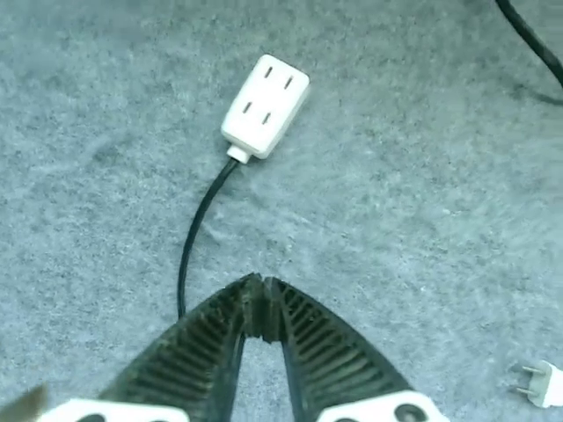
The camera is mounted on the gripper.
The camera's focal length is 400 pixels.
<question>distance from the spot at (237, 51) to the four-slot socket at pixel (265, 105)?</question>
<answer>~1.9 inches</answer>
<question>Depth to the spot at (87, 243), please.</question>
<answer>~9.3 inches</answer>
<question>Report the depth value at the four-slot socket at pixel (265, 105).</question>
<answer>~8.5 inches</answer>
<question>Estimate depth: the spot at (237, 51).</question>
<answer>~9.4 inches</answer>
